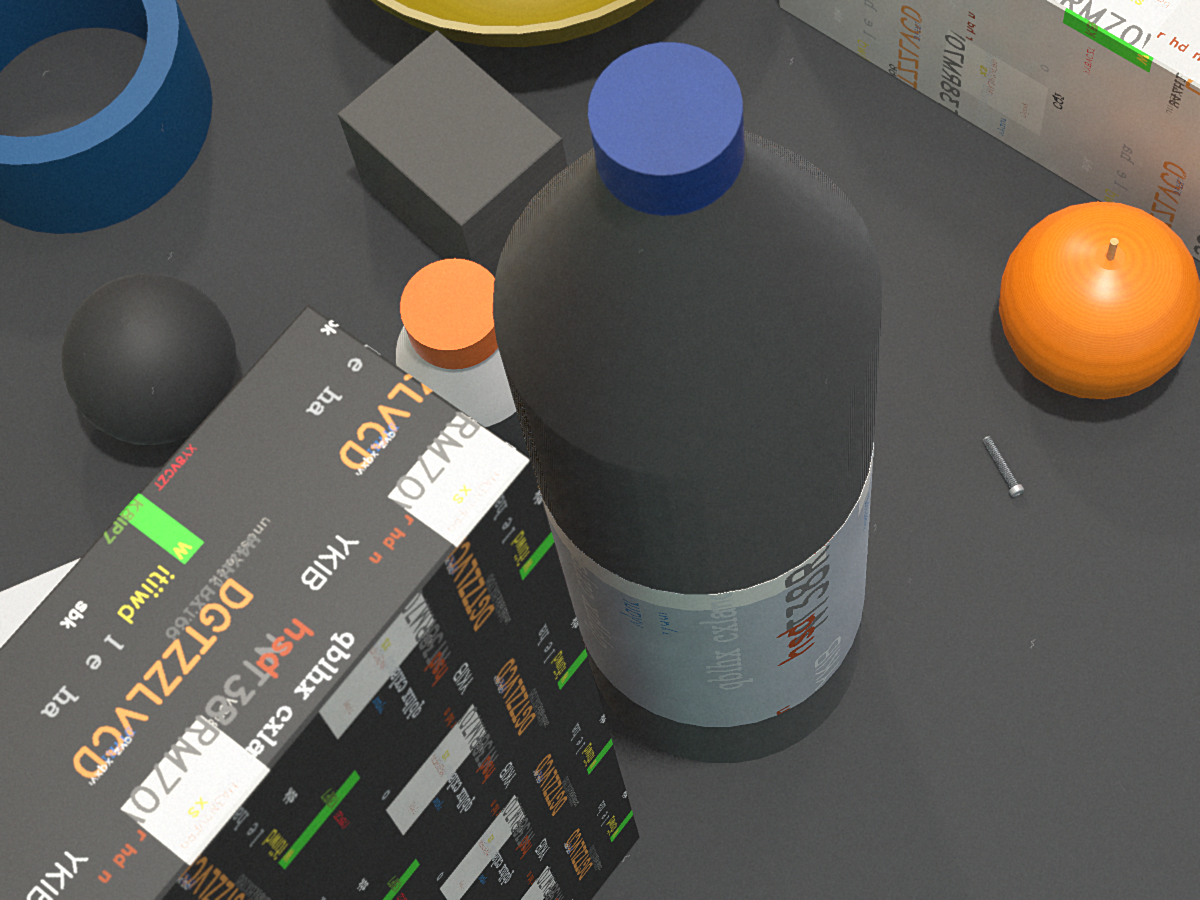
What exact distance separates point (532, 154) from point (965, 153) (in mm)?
154

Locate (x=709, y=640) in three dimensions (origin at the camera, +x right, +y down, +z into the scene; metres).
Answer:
(0.029, 0.050, 0.597)

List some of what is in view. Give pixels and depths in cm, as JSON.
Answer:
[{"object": "block", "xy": [450, 151], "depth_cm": 74.7}, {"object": "bottle", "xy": [699, 408], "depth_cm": 48.2}]

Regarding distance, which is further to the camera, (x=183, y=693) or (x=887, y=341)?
(x=887, y=341)

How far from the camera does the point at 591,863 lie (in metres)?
0.664

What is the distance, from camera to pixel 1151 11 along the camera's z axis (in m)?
0.693

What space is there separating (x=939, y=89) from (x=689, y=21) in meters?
0.095

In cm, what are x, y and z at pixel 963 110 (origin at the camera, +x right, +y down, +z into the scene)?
(12.6, -11.8, 78.5)

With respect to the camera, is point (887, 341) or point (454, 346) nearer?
point (454, 346)

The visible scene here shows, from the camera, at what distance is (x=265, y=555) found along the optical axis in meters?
0.424

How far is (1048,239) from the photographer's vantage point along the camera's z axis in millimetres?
710

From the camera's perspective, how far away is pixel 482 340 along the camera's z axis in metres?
0.658

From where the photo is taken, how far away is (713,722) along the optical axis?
26.19 inches

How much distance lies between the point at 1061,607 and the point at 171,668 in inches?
14.77

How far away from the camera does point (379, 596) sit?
16.48 inches

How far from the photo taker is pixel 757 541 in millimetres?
537

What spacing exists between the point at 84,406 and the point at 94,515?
44 mm

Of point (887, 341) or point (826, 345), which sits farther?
point (887, 341)
